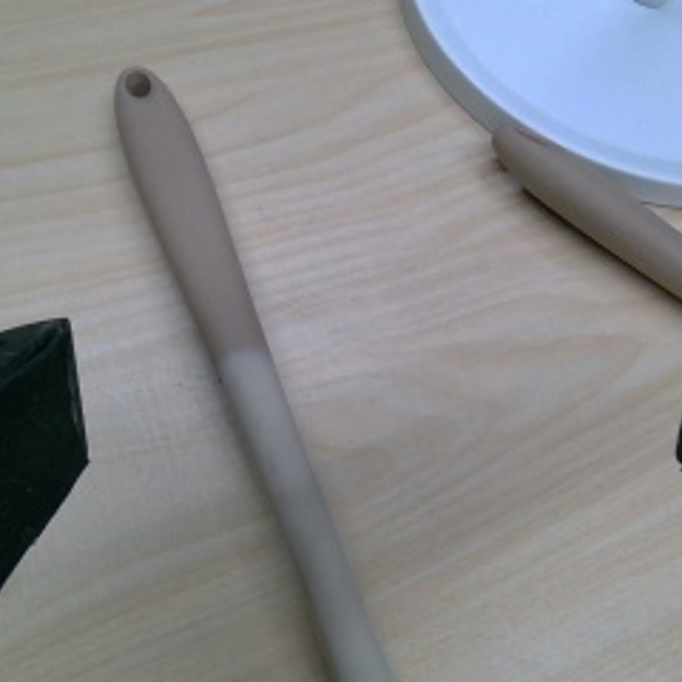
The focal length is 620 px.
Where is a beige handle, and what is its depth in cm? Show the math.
Position in the image: (566, 183)
Endpoints: (628, 262), (660, 219)
Size in pixels = sqrt((660 - 628)**2 + (262 - 219)**2) = 54 px
Physical size ~ 1.8 cm
Distance = focal length * physical size / size in pixels = 620 * 1.8 / 54 = 20.7 cm
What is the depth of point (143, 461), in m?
0.172
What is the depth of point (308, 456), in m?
0.178
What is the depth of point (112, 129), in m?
0.217
